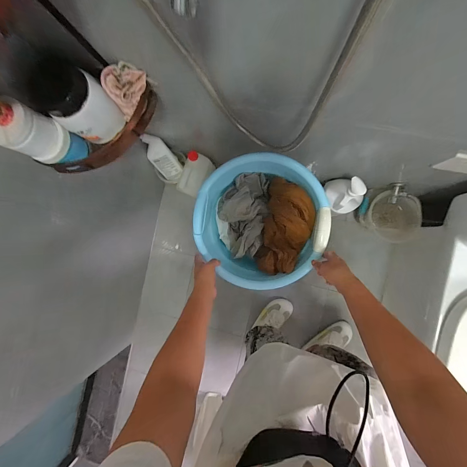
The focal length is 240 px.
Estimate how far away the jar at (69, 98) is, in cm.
47.0
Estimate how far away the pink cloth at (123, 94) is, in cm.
47.6
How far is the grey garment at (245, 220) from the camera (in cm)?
68.8
